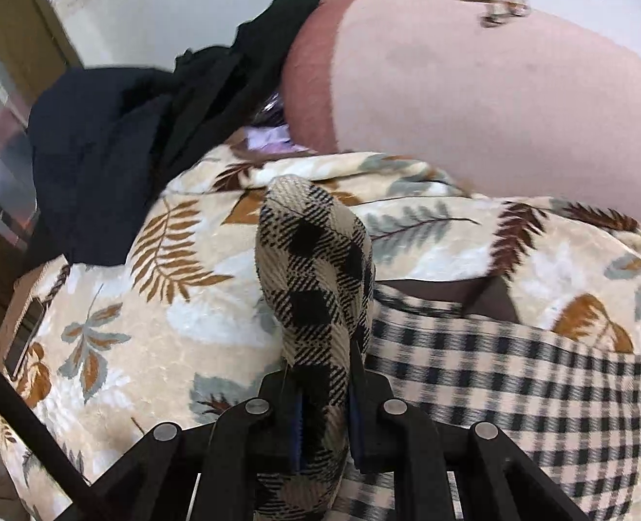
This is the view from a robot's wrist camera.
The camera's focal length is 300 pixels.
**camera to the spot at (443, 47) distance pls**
About 25.4cm.

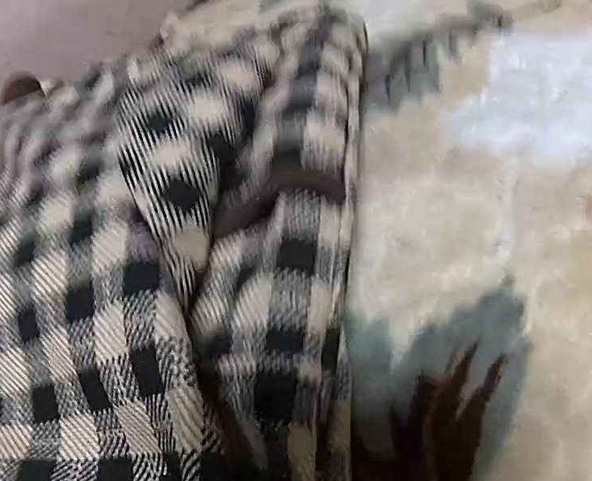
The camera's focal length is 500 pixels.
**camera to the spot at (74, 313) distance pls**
About 14.2cm.

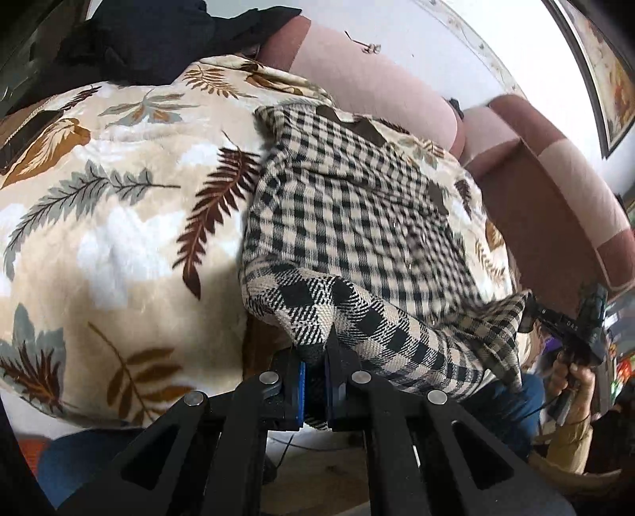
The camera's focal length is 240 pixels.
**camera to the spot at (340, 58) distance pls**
About 50.7cm.

